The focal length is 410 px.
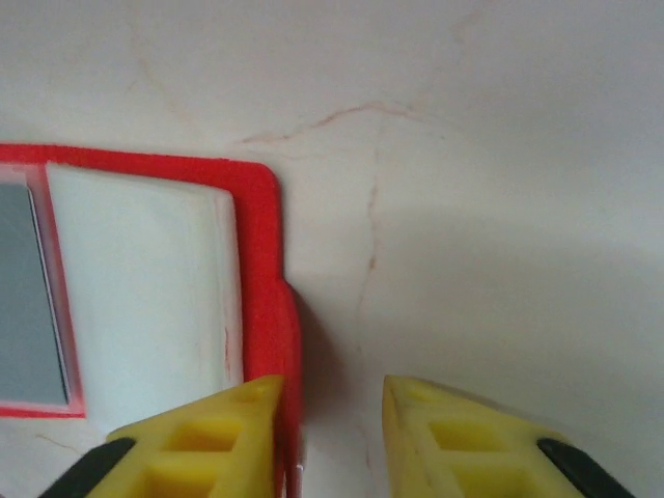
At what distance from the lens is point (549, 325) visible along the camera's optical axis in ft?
0.272

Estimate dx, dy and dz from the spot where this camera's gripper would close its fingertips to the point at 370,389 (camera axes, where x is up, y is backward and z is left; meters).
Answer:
(-0.003, -0.011, -0.009)

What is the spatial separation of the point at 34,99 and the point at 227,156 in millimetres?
78

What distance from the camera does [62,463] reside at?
7.43 inches

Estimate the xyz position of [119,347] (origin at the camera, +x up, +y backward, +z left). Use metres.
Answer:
(-0.034, -0.140, 0.072)

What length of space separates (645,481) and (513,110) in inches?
3.15

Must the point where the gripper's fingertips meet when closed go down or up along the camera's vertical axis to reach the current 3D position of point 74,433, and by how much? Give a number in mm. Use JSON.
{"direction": "down", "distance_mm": 47}

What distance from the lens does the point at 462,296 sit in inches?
3.50

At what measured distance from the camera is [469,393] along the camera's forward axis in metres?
0.094

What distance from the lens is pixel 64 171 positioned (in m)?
0.125

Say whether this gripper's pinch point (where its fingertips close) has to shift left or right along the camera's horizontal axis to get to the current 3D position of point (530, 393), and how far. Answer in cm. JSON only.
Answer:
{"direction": "right", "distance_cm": 4.2}

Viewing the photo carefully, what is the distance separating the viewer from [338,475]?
11.8 cm

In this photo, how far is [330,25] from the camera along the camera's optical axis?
86 mm

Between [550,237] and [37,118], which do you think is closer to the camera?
[550,237]

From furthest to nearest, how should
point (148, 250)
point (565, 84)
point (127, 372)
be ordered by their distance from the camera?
point (127, 372), point (148, 250), point (565, 84)

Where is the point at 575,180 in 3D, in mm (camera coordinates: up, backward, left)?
(13, -74, -45)

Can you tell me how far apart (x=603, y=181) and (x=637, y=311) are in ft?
0.084

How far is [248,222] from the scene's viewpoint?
0.344 feet

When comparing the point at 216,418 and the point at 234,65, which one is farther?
the point at 234,65

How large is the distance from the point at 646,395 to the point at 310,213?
7.9 centimetres

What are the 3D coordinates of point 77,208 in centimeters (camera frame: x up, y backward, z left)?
(1.3, -12.9, 8.0)

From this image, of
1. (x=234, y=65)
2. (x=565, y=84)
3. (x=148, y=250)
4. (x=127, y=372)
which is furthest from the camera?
(x=127, y=372)

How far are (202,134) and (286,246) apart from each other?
0.122 ft

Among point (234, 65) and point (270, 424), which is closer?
point (270, 424)

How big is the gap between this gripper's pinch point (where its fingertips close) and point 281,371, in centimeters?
2.2

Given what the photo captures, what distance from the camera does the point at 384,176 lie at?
0.293 ft

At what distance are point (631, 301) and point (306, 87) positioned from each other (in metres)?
0.079
